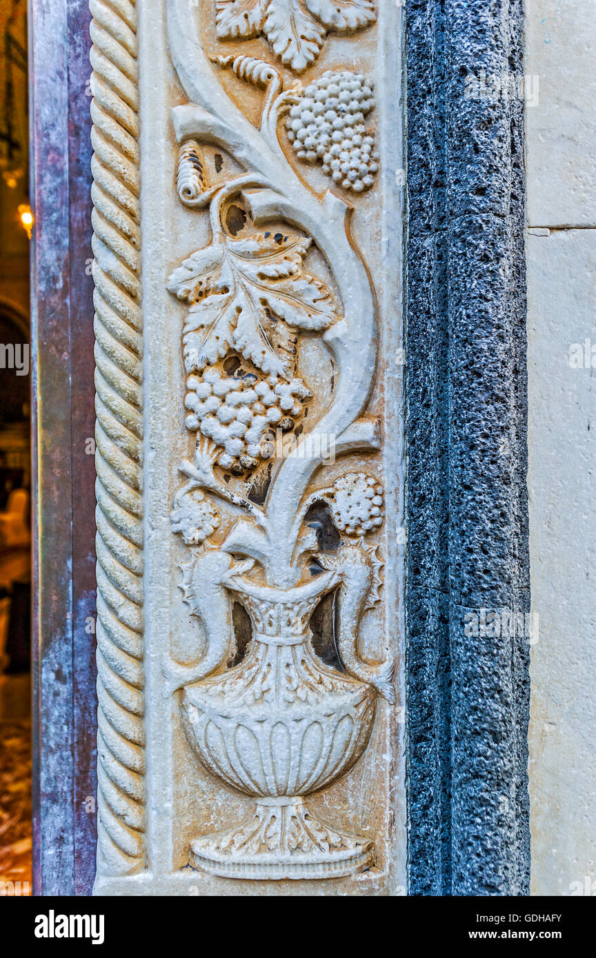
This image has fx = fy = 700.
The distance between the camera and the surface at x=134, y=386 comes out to 25 inches.
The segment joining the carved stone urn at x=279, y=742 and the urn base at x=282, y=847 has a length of 4 inches.
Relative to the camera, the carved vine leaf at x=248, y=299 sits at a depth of 25 inches.
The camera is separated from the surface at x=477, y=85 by 23 inches.
